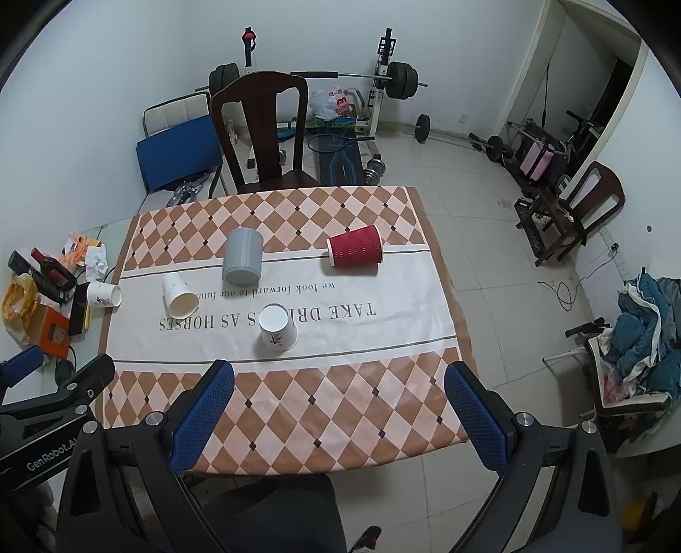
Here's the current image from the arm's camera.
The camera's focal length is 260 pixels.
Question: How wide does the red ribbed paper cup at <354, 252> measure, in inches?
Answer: 4.6 in

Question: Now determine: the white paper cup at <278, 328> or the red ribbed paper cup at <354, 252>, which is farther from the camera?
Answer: the red ribbed paper cup

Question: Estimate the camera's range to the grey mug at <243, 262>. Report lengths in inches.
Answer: 19.8 in

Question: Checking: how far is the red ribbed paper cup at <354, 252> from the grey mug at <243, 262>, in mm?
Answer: 233 mm

